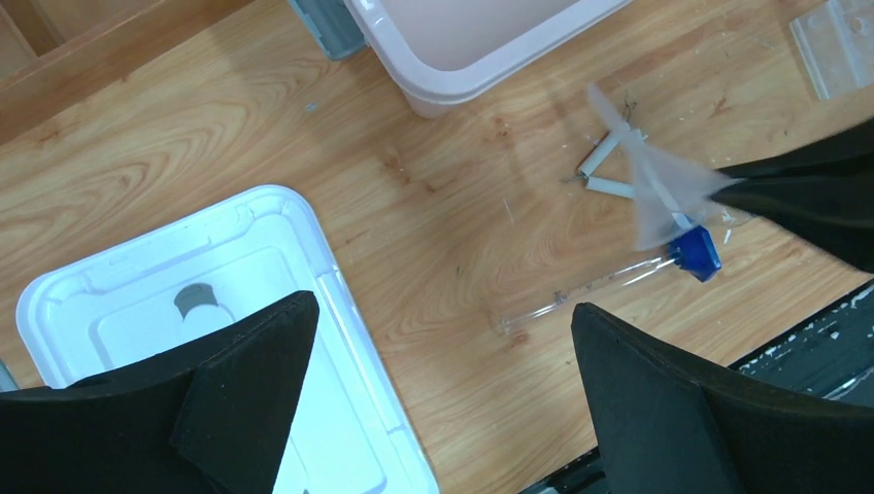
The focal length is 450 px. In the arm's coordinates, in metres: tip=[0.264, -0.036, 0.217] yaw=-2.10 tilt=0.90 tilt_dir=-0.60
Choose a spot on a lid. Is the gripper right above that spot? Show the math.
Lid: pixel (187, 278)
Spot straight below the gripper: (422, 279)
Offset right in the image ~ -0.176 m
Offset up in the image ~ -0.001 m
Image right, in the arm's axes = (cos(yaw), sin(yaw)) = (cos(-2.10), sin(-2.10)) = (-0.505, -0.863)
Image up, in the arm's axes = (-sin(yaw), cos(yaw)) = (0.863, -0.505)
Move = offset right * image right + offset up * image up = -0.176 * (-0.505, -0.863) + (-0.001) * (0.863, -0.505) = (0.088, 0.152) m
Target = tip + move = (0.264, -0.036) + (0.088, 0.152) = (0.352, 0.116) m
Length of the move = sqrt(0.088**2 + 0.152**2) = 0.176 m
Lined up (within 0.02 m)? 0.176 >= 0.02, so no
